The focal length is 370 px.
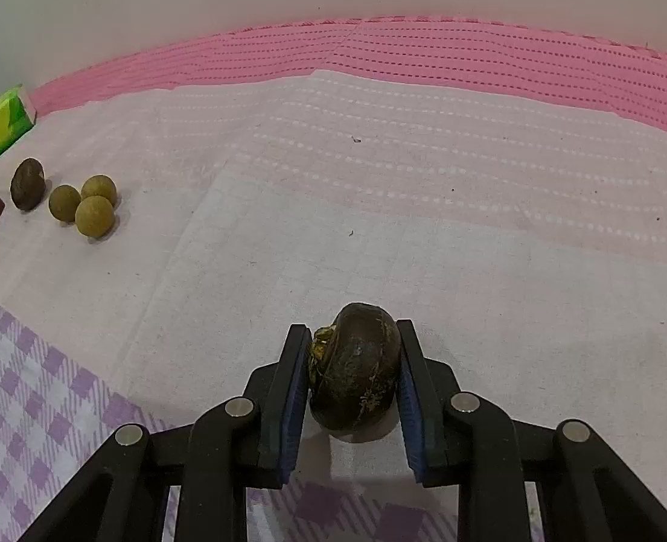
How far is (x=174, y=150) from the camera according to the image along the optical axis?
22.4 cm

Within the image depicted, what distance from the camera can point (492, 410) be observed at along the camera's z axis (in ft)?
0.24

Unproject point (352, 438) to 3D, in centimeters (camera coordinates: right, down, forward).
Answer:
(0.5, 5.4, 11.1)

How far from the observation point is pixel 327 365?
0.323ft

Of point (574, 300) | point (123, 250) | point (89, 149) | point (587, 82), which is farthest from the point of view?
point (89, 149)

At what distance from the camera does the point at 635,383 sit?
0.10m

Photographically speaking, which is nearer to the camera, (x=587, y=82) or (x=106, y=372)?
(x=106, y=372)

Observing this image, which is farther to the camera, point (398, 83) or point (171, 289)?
point (398, 83)

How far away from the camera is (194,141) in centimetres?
22.5

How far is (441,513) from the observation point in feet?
0.30

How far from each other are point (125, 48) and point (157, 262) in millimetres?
479

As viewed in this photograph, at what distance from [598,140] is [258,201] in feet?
0.67

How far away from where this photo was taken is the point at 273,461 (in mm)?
68

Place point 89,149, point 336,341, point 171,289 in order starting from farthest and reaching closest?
point 89,149, point 171,289, point 336,341

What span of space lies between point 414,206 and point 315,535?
0.452 feet

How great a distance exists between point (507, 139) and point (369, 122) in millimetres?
81

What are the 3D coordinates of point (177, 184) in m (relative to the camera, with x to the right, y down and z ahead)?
(-0.091, -0.048, 0.199)

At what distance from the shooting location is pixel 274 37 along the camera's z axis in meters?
0.33

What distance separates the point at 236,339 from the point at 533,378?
10.8 cm

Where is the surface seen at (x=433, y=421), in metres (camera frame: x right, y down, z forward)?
(0.021, 0.033, 0.075)

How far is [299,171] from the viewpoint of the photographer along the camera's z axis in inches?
7.25

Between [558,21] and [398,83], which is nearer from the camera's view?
[398,83]

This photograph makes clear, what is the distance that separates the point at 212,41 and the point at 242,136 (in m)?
0.25
